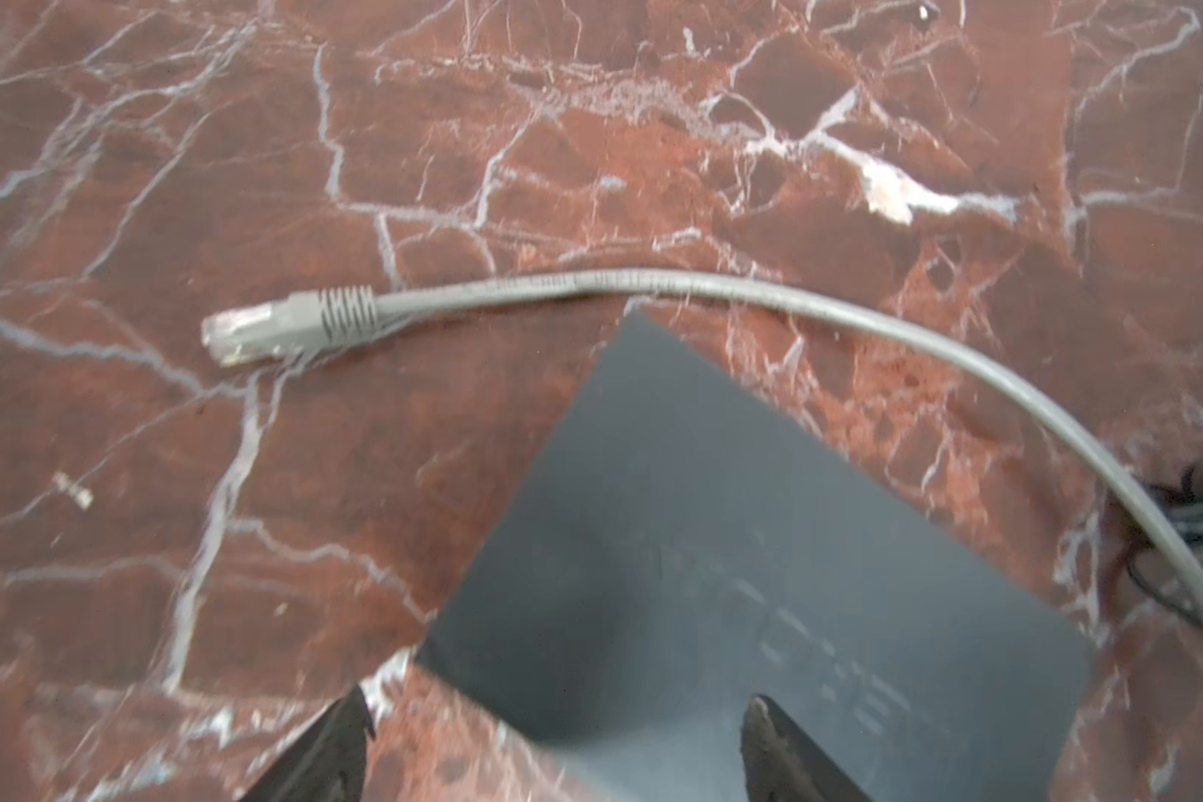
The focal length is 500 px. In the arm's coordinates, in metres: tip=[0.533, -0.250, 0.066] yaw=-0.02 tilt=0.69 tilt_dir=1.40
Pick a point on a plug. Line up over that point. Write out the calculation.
Plug: pixel (276, 331)
Going straight down, the gripper lands at: (534, 695)
Error right in the image ≈ -0.070 m
Error up in the image ≈ 0.087 m
Image right, in the arm's axes = (cos(yaw), sin(yaw)) = (cos(-0.02), sin(-0.02)) = (1.000, -0.020)
Image up, in the arm's axes = (-sin(yaw), cos(yaw)) = (0.020, 1.000)
Move = error right × image right + error up × image up = -0.070 × (1.000, -0.020) + 0.087 × (0.020, 1.000) = (-0.068, 0.088) m
Target = tip + move = (0.533, -0.250) + (-0.068, 0.088) = (0.465, -0.162) m
Length of the move = √((-0.068)² + 0.088²) = 0.111 m
Lined up before moving (within 0.02 m)? 0.111 ≥ 0.02, so no
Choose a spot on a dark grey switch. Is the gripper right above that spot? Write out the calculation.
Dark grey switch: pixel (753, 586)
Going straight down, the gripper lands at: (534, 695)
Error right in the image ≈ 0.057 m
Error up in the image ≈ 0.023 m
Image right, in the arm's axes = (cos(yaw), sin(yaw)) = (cos(-0.02), sin(-0.02)) = (1.000, -0.020)
Image up, in the arm's axes = (-sin(yaw), cos(yaw)) = (0.020, 1.000)
Move = error right × image right + error up × image up = 0.057 × (1.000, -0.020) + 0.023 × (0.020, 1.000) = (0.057, 0.022) m
Target = tip + move = (0.533, -0.250) + (0.057, 0.022) = (0.590, -0.228) m
Length of the move = √(0.057² + 0.022²) = 0.061 m
Lined up (within 0.02 m)? 0.061 ≥ 0.02, so no
